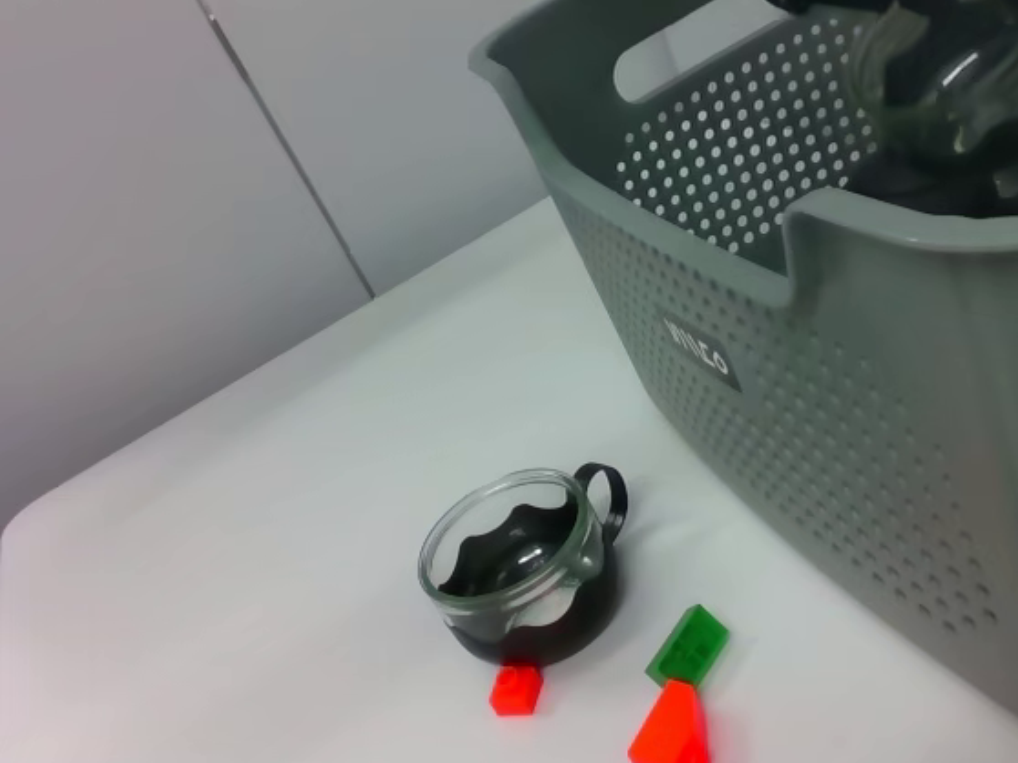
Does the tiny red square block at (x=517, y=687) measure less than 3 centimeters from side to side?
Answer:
yes
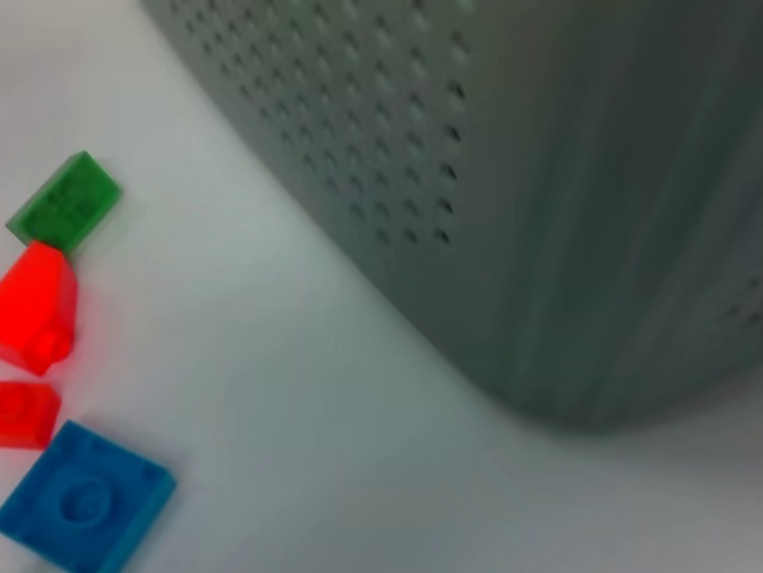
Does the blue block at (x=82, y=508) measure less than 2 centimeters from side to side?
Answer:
no
